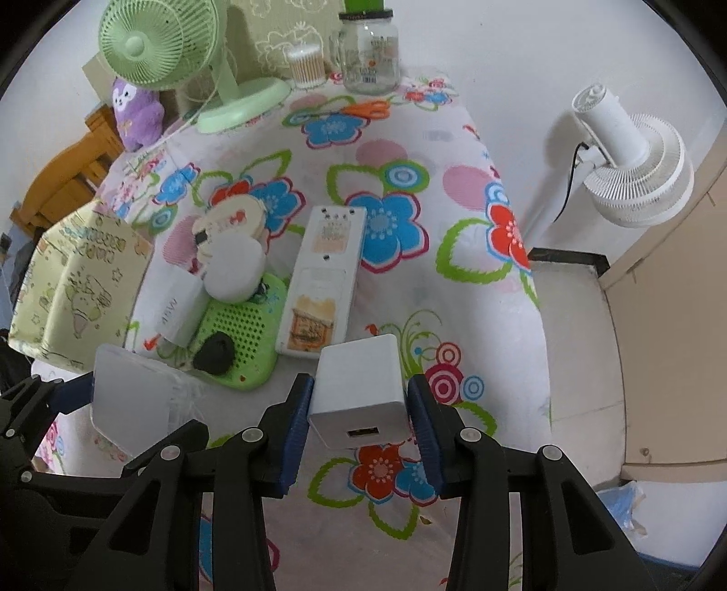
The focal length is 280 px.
Depth-wise, of the spot at (585, 356) and the spot at (310, 532), the nearer is the spot at (310, 532).
Checking the spot at (401, 390) against the spot at (306, 280), the farther from the camera turns out to be the spot at (306, 280).
The spot at (306, 469) sits 16 cm from the camera.
Seen from the camera, the spot at (322, 334) lies at a depth of 17 cm.
